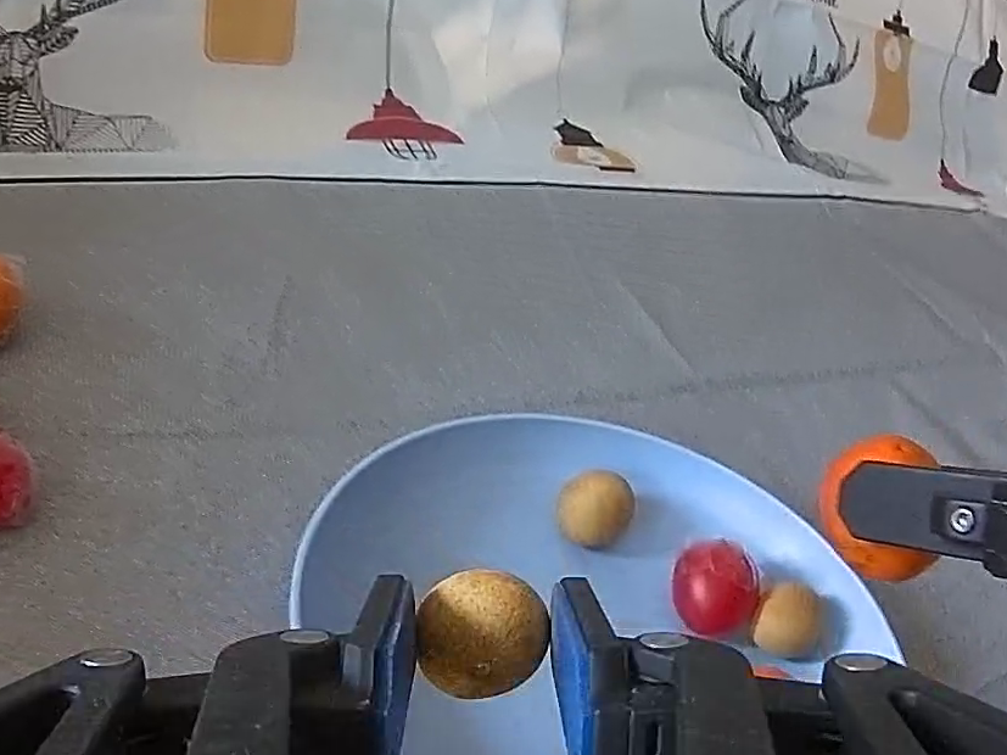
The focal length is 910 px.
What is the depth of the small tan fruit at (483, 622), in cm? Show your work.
Real span ≈ 2.1 cm
Opposite edges: (483, 570), (483, 697)
Span in pixels = 697 - 570 = 127 px
Depth = focal length · real span / span in pixels = 910 · 2.1 / 127 = 15.0 cm
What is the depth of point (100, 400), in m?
0.326
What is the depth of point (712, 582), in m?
0.287
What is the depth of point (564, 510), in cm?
31.7
